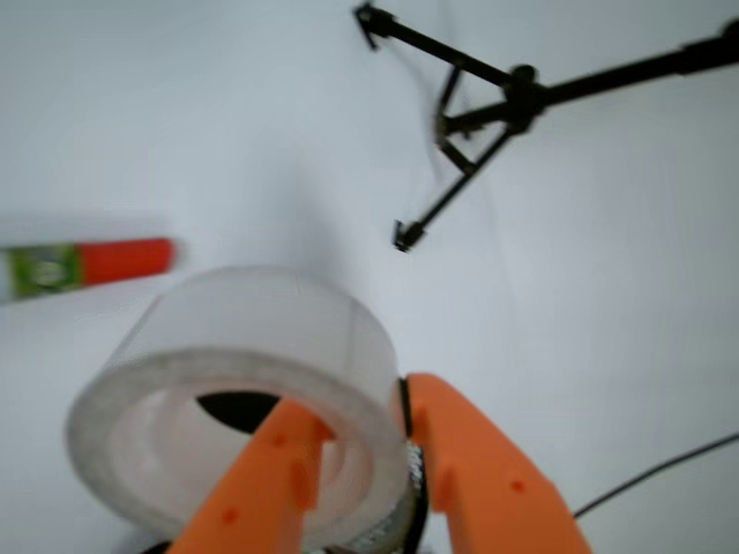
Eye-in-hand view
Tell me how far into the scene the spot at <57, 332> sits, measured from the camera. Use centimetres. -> 15.9
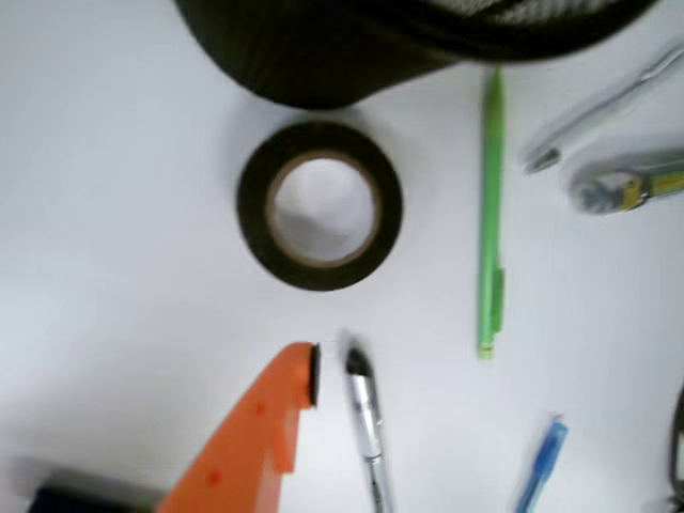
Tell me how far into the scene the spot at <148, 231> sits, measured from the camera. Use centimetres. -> 12.9
